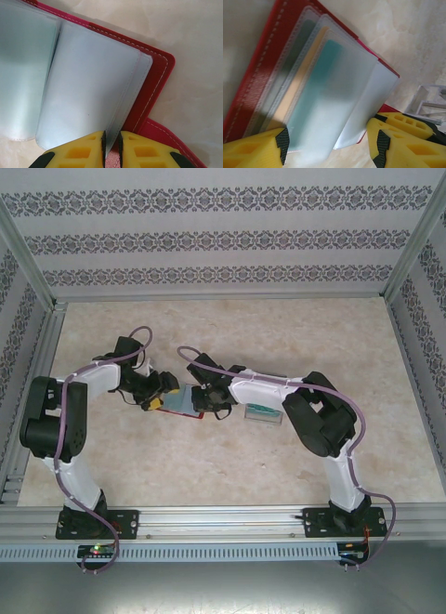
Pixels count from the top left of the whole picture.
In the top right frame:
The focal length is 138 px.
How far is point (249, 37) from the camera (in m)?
0.066
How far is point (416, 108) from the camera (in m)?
0.257
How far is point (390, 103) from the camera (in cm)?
20.3
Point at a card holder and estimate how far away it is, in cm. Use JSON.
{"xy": [257, 70], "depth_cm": 6.8}
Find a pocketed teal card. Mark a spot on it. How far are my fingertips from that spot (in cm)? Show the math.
Where the fingertips would meet: pixel (333, 135), depth: about 9.4 cm
Pocketed teal card: pixel (324, 87), depth: about 9.6 cm
Ahead = object depth - fingertip depth = 9.6 - 9.4 = 0.2 cm
Right of the fingertips: about -0.6 cm
Down from the fingertips: about -3.3 cm
Distance = sqrt(ahead^2 + right^2 + down^2) = sqrt(0.2^2 + (-0.6)^2 + (-3.3)^2) = 3.4 cm
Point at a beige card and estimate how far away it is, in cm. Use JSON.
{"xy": [303, 71], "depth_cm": 8.2}
